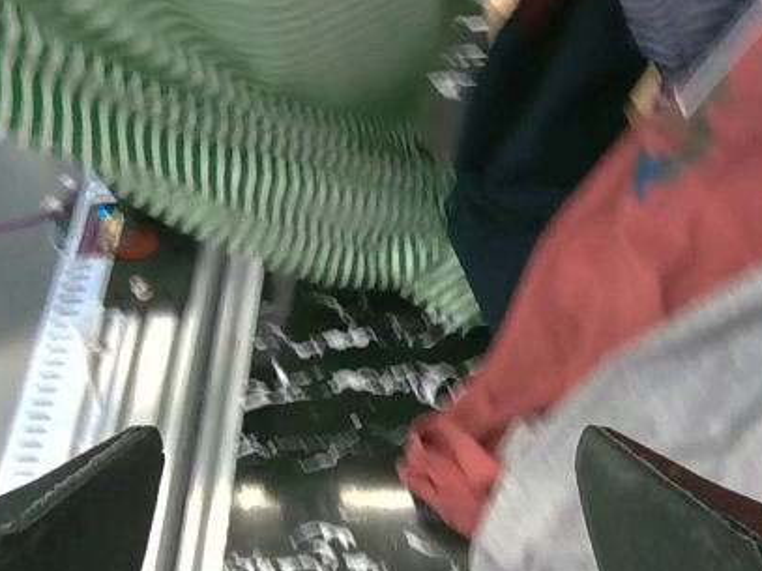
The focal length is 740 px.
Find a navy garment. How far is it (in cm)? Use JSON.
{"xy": [562, 70], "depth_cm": 37.6}
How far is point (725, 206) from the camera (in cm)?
38.9
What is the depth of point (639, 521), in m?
0.117
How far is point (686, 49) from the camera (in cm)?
35.2
